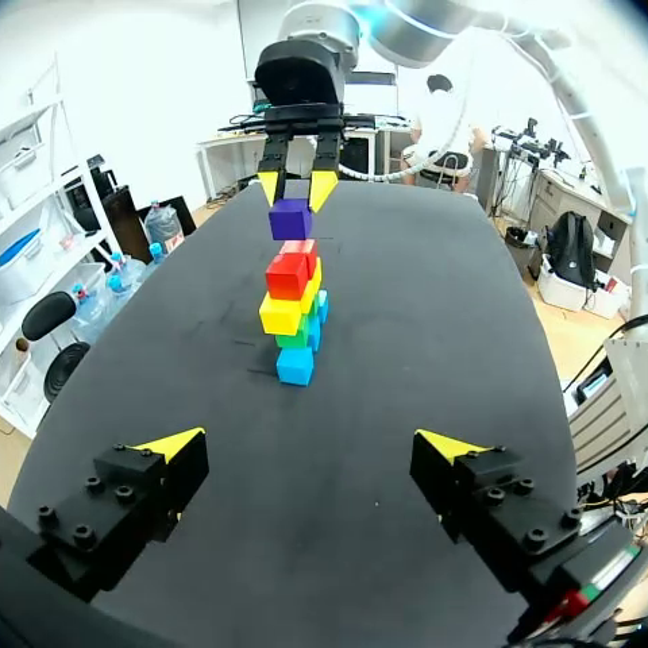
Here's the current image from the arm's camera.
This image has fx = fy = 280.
1. Moving your eyes upward from the bottom of the picture, which do you hit first: the blue cube at <293, 361> or the purple cube at <290, 219>?
1. the purple cube
2. the blue cube
2
2. If pixels are streamed from the bottom row upward, does the blue cube at <293, 361> arrive after the purple cube at <290, 219>?
1. yes
2. no
2
